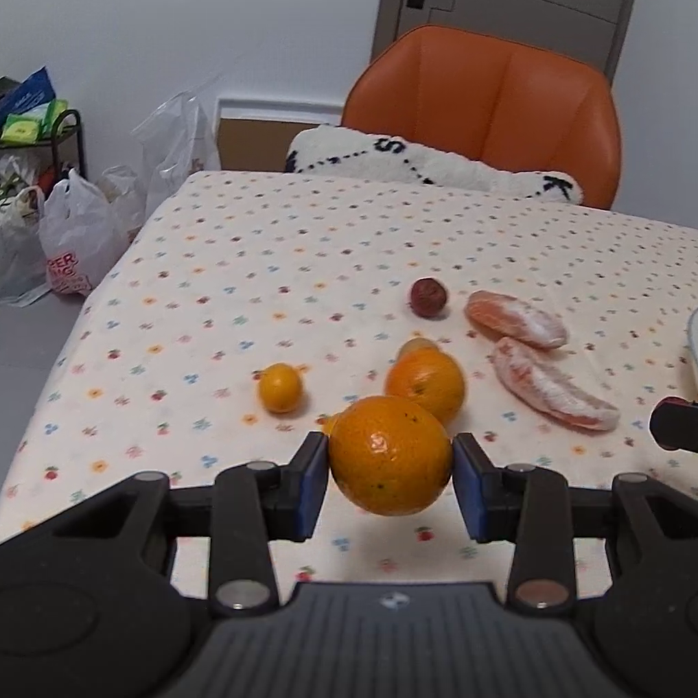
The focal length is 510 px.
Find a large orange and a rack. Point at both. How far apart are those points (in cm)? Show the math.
Large orange: at (389, 448), depth ≈ 13.9 cm
Rack: at (68, 126), depth ≈ 138.4 cm
Difference in the image plane ≈ 130.3 cm
Depth difference = 138.4 − 13.9 = 124.5 cm
Total distance = √(difference in the image plane² + depth difference²) = √(130.3² + 124.5²) = 180.2 cm
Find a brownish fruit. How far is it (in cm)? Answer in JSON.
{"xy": [427, 294], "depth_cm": 33.6}
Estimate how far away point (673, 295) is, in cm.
43.7
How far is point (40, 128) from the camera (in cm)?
129.2
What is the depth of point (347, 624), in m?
0.054
